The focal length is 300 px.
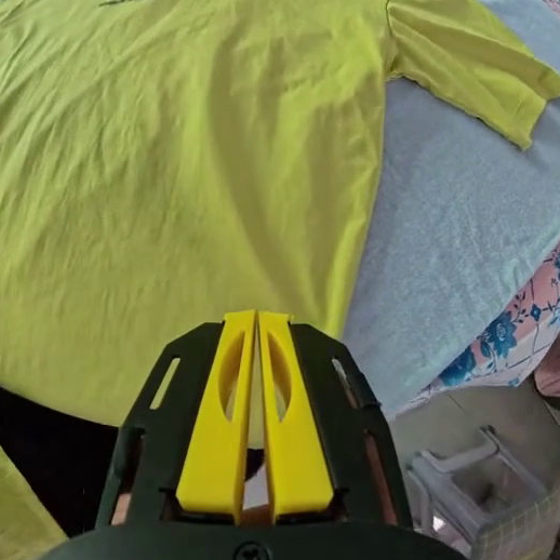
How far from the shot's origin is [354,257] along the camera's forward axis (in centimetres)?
23.7

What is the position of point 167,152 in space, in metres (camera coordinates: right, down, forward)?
(-0.097, -0.115, 0.248)

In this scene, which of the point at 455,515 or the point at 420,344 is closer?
the point at 420,344

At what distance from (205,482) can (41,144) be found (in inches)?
14.31

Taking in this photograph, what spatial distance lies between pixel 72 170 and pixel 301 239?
230 mm

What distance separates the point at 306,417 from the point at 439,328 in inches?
8.25

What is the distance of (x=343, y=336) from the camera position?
0.237 m

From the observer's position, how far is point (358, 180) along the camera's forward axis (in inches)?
9.61

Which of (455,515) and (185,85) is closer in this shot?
(185,85)

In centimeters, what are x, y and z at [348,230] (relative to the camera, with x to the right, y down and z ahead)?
(5.5, -4.0, 24.1)

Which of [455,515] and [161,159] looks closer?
[161,159]

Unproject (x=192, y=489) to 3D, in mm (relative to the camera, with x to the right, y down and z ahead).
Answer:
(-19, 44, 53)

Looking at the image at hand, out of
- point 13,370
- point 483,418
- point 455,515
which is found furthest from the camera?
point 483,418

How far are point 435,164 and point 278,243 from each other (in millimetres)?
167

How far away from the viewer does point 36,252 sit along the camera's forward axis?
9.53 inches

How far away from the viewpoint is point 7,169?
0.246 m

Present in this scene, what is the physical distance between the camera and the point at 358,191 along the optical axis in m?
0.244

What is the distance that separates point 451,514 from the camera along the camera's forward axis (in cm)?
74.4

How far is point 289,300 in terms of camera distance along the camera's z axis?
9.23 inches

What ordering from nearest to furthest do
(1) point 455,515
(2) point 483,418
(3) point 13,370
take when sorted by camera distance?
(3) point 13,370 < (1) point 455,515 < (2) point 483,418

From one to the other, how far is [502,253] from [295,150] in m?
0.211

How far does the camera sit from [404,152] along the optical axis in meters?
0.257

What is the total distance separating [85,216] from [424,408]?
4.413 feet
